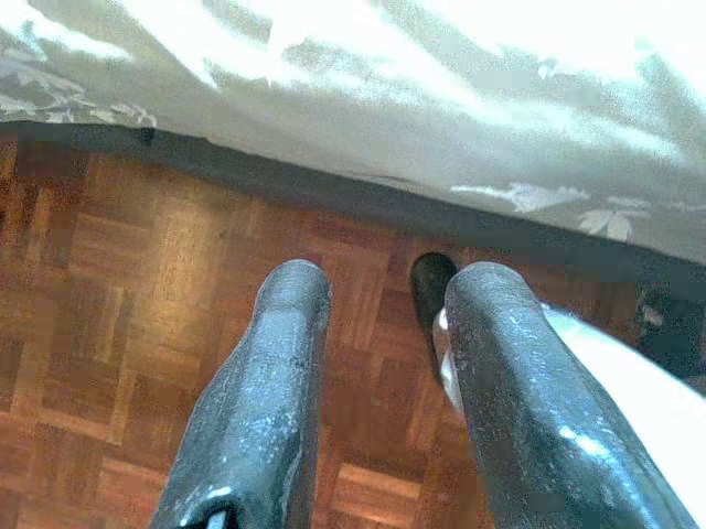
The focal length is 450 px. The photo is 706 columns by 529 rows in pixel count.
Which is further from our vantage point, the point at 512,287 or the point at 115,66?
the point at 115,66

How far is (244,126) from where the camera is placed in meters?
0.293

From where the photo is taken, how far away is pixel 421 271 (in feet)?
2.078

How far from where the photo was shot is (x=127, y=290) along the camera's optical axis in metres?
0.709

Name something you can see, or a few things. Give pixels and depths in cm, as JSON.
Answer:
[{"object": "parquet floor", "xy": [132, 331], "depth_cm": 71.2}]

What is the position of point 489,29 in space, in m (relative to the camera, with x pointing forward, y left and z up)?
(0.194, -0.059, 0.105)

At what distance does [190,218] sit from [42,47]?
0.462 metres

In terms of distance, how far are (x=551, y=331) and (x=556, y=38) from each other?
0.170m

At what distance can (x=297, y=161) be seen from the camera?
0.355 m

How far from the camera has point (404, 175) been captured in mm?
316

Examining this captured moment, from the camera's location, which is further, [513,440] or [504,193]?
[504,193]

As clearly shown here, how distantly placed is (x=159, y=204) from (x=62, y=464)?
0.473m

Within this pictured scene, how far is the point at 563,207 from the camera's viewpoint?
30.5 cm

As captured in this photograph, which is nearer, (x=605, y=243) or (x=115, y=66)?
(x=115, y=66)

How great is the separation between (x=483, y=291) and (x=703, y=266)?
35.5 centimetres

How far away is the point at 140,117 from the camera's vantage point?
333 mm

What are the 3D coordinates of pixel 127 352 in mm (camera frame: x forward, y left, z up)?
(714, 375, -144)

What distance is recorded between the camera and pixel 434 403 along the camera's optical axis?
0.671 m
